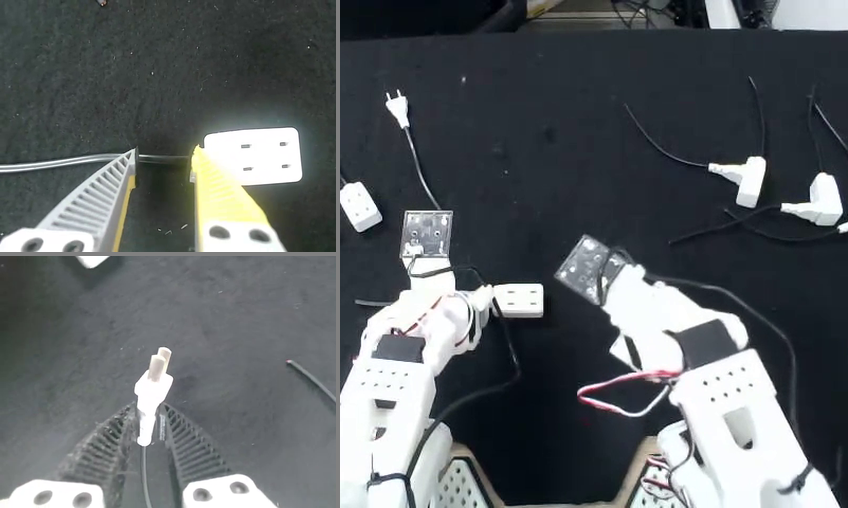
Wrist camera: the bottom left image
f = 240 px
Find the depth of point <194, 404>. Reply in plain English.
The camera is separated from point <194, 404> by 0.170 metres.
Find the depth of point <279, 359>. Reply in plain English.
The camera is separated from point <279, 359> by 0.180 metres.
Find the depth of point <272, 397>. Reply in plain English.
The camera is separated from point <272, 397> by 0.183 metres.
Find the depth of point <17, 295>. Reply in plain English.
The camera is separated from point <17, 295> by 0.138 metres.
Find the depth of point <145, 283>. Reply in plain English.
The camera is separated from point <145, 283> by 0.152 metres.
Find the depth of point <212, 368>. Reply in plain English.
The camera is separated from point <212, 368> by 0.170 metres.
